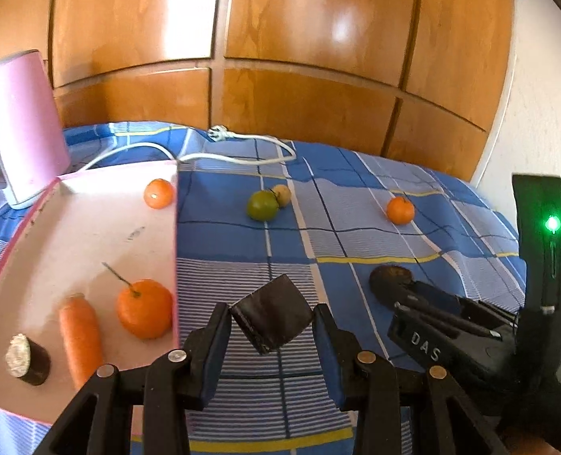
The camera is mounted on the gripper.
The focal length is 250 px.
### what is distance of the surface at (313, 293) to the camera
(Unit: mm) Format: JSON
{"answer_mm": 198}

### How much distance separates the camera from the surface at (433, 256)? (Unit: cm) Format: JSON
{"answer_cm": 25.7}

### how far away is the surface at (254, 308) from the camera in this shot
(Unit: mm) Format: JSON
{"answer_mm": 106}

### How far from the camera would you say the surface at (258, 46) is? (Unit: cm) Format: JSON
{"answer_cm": 36.0}

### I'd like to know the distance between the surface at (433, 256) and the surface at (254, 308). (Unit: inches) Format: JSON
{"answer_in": 9.8}

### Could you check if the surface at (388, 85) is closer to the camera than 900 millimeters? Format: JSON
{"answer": true}

